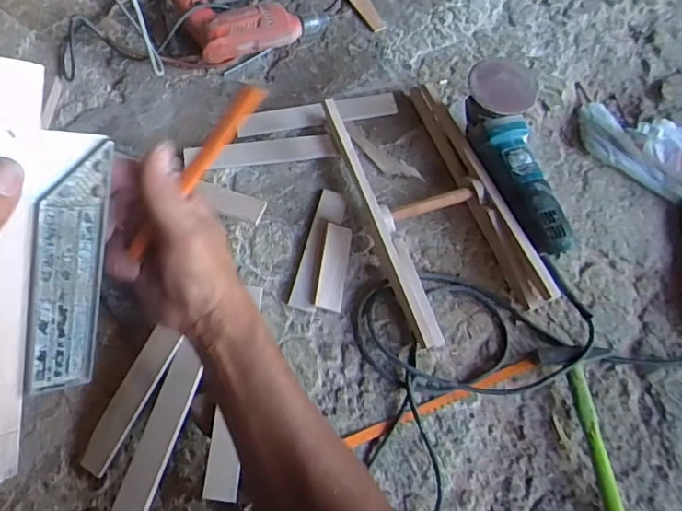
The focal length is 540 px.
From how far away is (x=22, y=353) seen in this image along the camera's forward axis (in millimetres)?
296

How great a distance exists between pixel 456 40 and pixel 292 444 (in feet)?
2.50

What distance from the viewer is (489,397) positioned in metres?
0.70

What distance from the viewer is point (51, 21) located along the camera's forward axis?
862mm

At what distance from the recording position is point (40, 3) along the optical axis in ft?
2.87

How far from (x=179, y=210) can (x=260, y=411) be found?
14.6cm

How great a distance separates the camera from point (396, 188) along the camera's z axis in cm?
79.7

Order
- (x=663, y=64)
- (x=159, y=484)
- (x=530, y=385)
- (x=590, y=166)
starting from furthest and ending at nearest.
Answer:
(x=663, y=64)
(x=590, y=166)
(x=530, y=385)
(x=159, y=484)

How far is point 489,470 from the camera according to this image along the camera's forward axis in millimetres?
682

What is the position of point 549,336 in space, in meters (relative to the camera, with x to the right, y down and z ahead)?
(0.266, 0.103, 0.750)

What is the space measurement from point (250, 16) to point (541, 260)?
55.9 cm

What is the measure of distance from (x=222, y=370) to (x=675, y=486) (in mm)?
593

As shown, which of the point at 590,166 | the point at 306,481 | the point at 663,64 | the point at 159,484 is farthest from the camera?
the point at 663,64

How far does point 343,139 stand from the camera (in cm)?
74.4

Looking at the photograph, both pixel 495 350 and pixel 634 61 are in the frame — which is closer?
pixel 495 350

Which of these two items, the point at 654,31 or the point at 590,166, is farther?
the point at 654,31

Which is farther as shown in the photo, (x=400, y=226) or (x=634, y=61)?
(x=634, y=61)

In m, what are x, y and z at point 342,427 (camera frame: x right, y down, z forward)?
(-0.001, 0.204, 0.661)

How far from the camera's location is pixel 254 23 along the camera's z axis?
817 mm

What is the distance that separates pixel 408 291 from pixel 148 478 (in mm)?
375

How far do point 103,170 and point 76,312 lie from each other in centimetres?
9.1

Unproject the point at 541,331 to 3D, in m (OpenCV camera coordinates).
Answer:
(0.257, 0.098, 0.753)

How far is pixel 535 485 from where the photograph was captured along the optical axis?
68.2 cm
